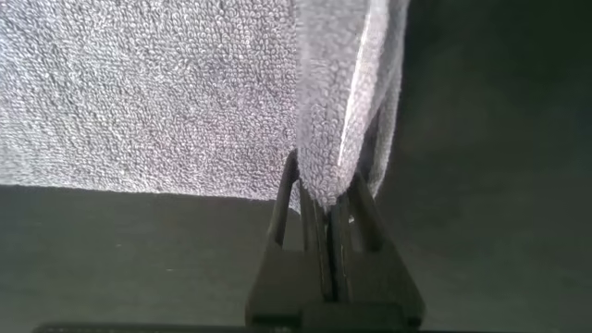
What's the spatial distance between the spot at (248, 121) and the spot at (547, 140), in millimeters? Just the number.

132

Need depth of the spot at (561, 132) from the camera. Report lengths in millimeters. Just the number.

128

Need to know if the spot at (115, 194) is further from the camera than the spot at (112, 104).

Yes.

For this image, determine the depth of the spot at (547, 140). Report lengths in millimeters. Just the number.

130

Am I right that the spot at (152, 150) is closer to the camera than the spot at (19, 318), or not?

Yes.

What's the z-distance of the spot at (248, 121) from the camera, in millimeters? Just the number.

138

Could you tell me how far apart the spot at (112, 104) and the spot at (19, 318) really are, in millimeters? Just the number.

226

